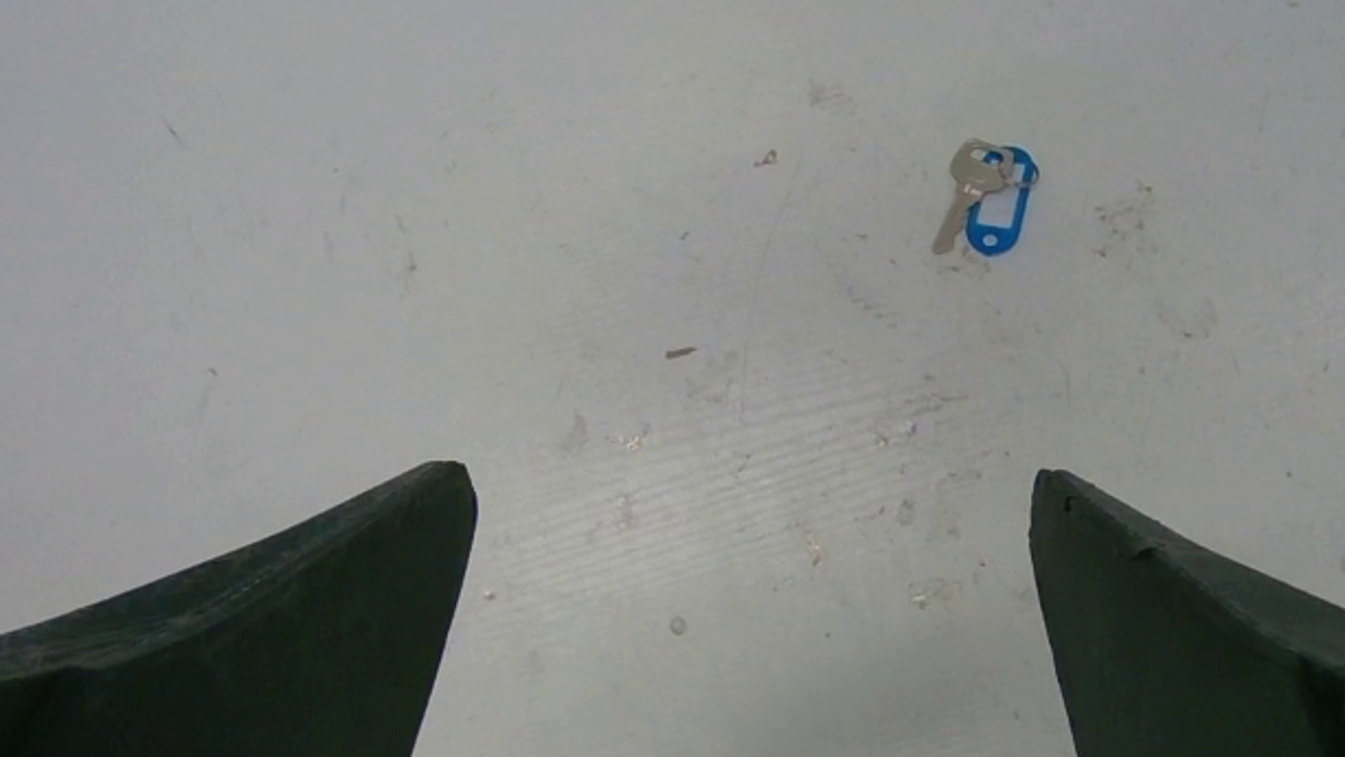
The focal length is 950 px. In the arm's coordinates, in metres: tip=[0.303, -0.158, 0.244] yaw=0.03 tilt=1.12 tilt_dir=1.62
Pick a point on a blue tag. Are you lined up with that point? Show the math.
Blue tag: at (995, 220)
Spot straight below the gripper: (795, 555)
Error right in the image ≈ 0.083 m
Error up in the image ≈ 0.140 m
Image right, in the arm's axes = (cos(yaw), sin(yaw)) = (cos(0.03), sin(0.03)) = (1.000, 0.030)
Image up, in the arm's axes = (-sin(yaw), cos(yaw)) = (-0.030, 1.000)
Move = error right × image right + error up × image up = 0.083 × (1.000, 0.030) + 0.140 × (-0.030, 1.000) = (0.079, 0.142) m
New position = tip + move = (0.303, -0.158) + (0.079, 0.142) = (0.382, -0.016) m
Distance to move = √(0.079² + 0.142²) = 0.162 m
Lined up (within 0.02 m)? 0.162 ≥ 0.02, so no
